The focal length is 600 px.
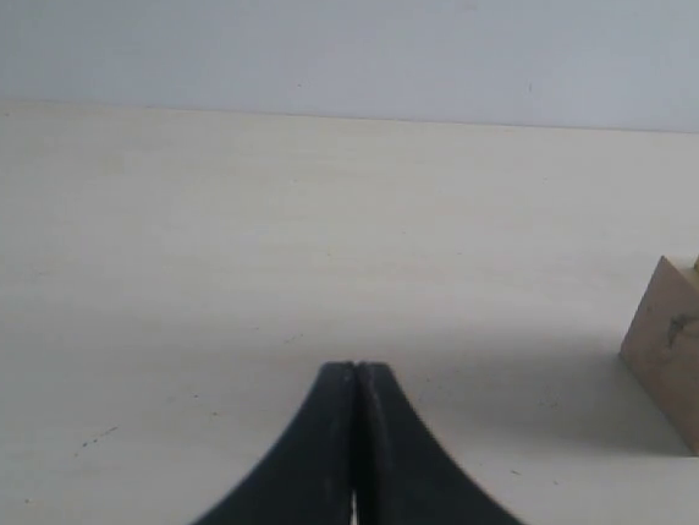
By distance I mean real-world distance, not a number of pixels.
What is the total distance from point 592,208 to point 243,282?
12.52 inches

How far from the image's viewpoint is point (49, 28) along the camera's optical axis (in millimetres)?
607

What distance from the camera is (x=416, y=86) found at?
0.649 m

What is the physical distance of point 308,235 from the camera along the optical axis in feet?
1.549

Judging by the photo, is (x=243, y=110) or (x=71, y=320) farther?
(x=243, y=110)

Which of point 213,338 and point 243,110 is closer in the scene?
point 213,338

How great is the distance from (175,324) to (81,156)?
256 millimetres

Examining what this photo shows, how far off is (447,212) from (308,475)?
451 mm

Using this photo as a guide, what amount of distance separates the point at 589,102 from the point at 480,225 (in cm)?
26.9

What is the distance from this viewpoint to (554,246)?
0.483m

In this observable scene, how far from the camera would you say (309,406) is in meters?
0.096

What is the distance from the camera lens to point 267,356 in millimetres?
364

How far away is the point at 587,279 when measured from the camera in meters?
0.449

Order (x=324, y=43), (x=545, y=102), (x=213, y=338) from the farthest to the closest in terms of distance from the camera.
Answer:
1. (x=545, y=102)
2. (x=324, y=43)
3. (x=213, y=338)

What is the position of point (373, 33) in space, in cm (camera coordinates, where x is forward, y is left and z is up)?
(61.5, -2.5, 23.5)

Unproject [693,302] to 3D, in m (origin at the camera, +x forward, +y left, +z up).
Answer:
(0.320, -0.182, -0.021)

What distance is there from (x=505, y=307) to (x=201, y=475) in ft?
0.745

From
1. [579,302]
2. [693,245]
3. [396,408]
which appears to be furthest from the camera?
[693,245]

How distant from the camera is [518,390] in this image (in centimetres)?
35.5

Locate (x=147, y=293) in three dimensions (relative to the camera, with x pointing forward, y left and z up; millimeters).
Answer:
(404, 135, -20)

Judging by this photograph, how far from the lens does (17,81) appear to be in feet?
2.094

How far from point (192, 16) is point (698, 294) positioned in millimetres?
516

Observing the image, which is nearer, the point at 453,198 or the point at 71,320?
the point at 71,320
